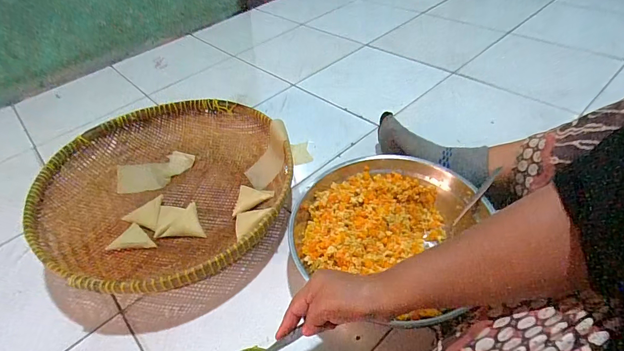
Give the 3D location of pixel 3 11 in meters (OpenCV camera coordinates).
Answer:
(-0.831, -0.443, 0.950)

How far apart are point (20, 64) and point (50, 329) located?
2.857 feet

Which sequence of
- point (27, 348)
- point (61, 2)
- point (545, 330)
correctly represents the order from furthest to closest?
point (61, 2)
point (27, 348)
point (545, 330)

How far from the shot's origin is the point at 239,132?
76.7 centimetres

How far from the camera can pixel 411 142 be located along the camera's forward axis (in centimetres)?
63.7

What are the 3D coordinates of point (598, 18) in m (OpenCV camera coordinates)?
(0.884, -0.486, 1.089)

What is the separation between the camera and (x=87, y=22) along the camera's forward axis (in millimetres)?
1089

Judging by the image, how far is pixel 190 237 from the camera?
24.41 inches

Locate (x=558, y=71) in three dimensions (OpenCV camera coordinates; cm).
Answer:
(63.2, -26.6, 90.4)

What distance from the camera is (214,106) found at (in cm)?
76.3

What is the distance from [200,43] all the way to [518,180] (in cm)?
103.9

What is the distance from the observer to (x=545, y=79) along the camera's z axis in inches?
35.13

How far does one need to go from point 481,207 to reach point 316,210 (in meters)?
0.248

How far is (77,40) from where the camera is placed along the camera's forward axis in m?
1.095

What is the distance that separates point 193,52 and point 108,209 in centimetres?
66.0

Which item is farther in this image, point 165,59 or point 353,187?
point 165,59

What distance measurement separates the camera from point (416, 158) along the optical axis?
59.1 centimetres

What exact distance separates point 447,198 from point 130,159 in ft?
2.072

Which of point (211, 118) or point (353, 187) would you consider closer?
point (353, 187)

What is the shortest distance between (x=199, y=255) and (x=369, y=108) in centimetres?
63.7

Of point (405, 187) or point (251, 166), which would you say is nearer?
point (405, 187)

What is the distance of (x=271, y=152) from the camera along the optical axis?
0.699m

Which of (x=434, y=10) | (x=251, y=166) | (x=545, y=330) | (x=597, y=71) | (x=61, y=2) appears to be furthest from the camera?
(x=434, y=10)
